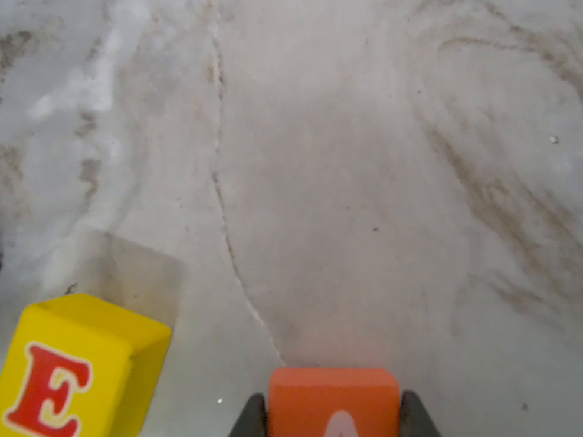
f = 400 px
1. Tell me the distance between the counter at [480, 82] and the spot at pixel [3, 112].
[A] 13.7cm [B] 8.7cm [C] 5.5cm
A
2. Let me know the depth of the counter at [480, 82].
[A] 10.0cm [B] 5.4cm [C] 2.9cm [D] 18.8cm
A
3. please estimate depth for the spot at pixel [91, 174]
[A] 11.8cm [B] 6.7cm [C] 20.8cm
A
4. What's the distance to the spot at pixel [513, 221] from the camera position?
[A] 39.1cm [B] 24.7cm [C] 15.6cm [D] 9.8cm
D
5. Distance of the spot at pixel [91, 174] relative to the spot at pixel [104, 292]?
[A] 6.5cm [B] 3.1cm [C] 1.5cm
B
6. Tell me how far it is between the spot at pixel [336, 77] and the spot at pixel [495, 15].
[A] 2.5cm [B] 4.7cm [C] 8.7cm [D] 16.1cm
B
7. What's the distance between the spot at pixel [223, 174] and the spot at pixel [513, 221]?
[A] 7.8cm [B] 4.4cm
A
